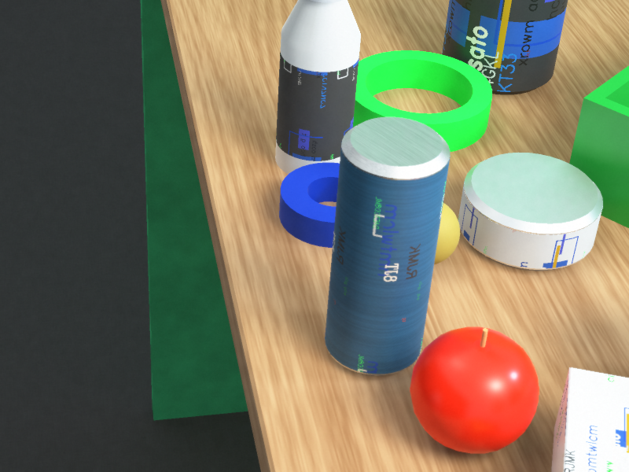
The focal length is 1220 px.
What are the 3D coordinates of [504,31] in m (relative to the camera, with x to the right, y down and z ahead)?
(0.135, -0.145, 0.866)

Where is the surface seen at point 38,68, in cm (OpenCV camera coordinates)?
(-48.8, -29.6, 215.3)

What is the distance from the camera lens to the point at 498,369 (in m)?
0.580

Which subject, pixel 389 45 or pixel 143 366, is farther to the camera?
pixel 143 366

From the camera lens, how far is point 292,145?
0.787 meters

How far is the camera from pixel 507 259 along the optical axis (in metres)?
0.729

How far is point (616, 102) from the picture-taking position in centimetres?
75.2

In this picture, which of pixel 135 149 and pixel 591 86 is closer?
pixel 591 86

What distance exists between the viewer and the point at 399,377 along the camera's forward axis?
65.3cm

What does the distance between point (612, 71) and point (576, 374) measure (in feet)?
1.338

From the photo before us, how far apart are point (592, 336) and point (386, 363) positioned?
128 millimetres

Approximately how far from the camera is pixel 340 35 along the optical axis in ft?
2.438

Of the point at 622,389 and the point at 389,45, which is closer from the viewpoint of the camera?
the point at 622,389

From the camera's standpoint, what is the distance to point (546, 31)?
2.867ft

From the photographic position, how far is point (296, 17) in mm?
746

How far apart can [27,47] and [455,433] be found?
5.852ft

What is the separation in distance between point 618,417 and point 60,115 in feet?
5.212
